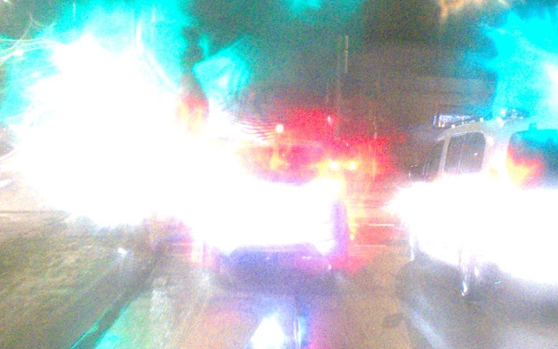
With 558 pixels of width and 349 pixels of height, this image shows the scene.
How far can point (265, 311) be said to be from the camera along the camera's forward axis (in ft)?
33.2

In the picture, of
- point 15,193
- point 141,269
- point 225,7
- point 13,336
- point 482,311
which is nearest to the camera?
point 13,336

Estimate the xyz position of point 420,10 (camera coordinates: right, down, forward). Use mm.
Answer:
(10089, -11117, 64913)

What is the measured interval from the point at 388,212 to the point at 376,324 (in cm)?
231

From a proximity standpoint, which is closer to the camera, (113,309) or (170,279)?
(113,309)

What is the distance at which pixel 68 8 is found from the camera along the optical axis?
1286 inches

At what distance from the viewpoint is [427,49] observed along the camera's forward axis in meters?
61.9

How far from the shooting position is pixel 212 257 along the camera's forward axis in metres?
10.2

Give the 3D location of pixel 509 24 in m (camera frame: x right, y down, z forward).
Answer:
(4.30, -2.66, 16.89)

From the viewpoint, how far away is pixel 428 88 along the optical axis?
57191 millimetres

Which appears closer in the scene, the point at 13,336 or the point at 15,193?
the point at 13,336

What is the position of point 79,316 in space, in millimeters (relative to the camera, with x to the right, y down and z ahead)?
(-1644, 1115, 7782)

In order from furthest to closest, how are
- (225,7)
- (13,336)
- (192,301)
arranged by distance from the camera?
(225,7), (192,301), (13,336)

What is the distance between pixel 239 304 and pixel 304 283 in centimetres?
75

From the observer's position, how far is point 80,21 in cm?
3268

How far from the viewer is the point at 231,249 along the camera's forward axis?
1017 centimetres

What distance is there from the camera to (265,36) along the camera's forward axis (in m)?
58.7

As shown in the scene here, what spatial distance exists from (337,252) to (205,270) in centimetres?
146

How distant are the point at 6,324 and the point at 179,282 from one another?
297cm

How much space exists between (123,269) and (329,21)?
48.0 meters

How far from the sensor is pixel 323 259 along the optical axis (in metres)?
10.2

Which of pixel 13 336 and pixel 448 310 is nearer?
pixel 13 336

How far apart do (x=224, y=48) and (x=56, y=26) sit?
24102 millimetres
